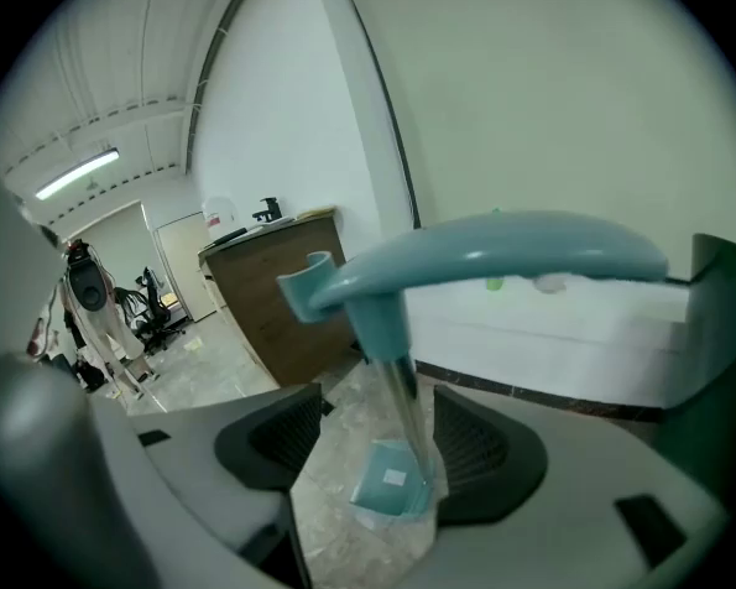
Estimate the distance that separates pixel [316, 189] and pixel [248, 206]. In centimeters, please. about 93.1 cm
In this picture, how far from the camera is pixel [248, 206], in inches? about 48.5 in
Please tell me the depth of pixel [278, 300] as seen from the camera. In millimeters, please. about 592 mm
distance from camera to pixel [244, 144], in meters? about 0.902 m
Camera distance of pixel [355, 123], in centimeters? about 46.0 cm
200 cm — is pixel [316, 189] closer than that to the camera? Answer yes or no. yes
